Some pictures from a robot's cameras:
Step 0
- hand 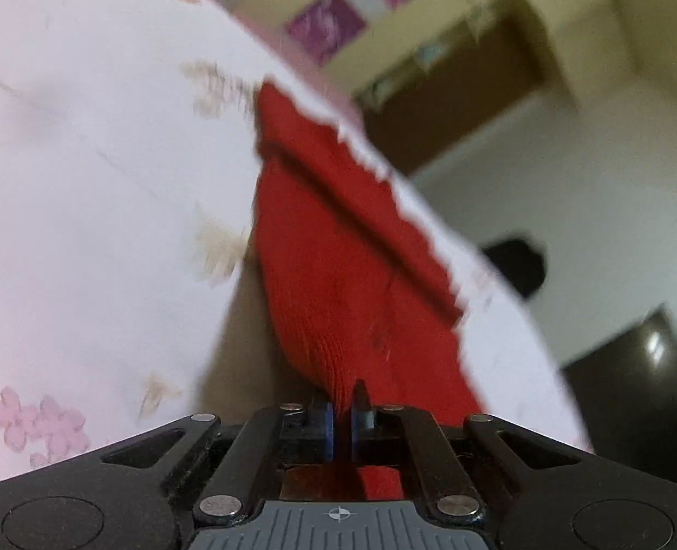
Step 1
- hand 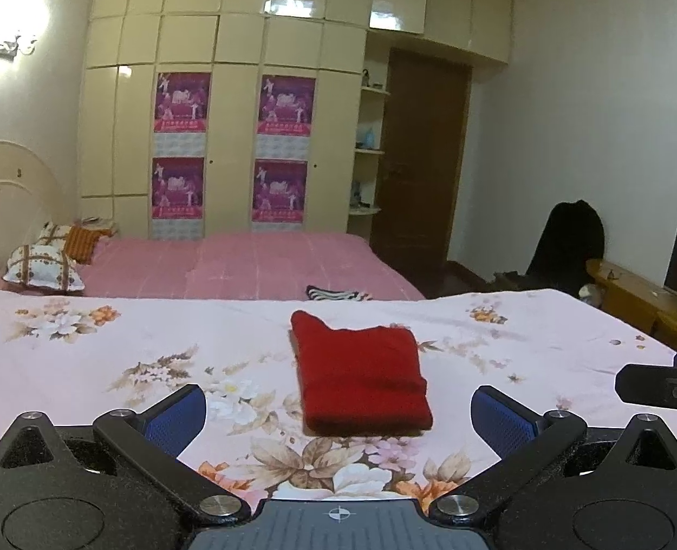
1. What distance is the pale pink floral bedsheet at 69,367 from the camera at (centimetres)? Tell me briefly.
It's roughly 57 cm from the lens.
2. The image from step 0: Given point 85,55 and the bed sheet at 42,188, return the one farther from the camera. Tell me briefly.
Point 85,55, by depth.
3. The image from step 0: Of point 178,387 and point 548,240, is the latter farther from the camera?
yes
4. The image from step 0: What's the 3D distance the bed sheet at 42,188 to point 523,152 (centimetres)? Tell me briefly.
They're about 379 cm apart.
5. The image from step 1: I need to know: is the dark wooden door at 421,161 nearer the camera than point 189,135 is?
no
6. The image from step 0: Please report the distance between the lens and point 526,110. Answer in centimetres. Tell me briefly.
I'd estimate 351 cm.
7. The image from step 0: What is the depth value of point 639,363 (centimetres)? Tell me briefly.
About 160 cm from the camera.
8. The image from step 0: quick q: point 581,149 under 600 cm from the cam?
yes
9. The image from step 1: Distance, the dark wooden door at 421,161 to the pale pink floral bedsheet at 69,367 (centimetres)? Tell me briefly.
Around 363 cm, point to point.
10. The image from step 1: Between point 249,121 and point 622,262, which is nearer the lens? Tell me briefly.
It's point 622,262.
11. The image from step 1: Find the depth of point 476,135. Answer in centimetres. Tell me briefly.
It's roughly 367 cm from the lens.
